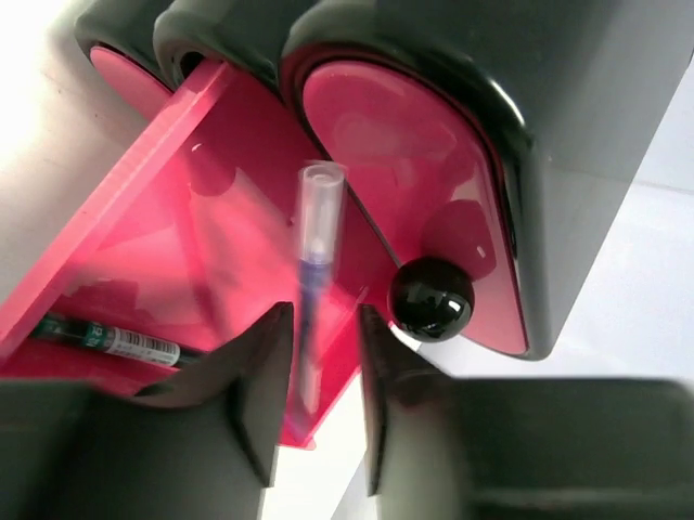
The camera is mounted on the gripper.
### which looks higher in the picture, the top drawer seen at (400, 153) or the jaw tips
The top drawer seen at (400, 153) is higher in the picture.

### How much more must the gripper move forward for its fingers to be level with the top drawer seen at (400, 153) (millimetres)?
Approximately 5 millimetres.

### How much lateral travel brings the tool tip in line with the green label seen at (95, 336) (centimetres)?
For the green label seen at (95, 336): 7.9 centimetres left.

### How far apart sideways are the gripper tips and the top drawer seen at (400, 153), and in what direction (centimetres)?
2.0 centimetres right to line up with the top drawer seen at (400, 153).

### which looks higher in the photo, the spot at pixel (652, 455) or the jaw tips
In the photo, the jaw tips appear higher than the spot at pixel (652, 455).

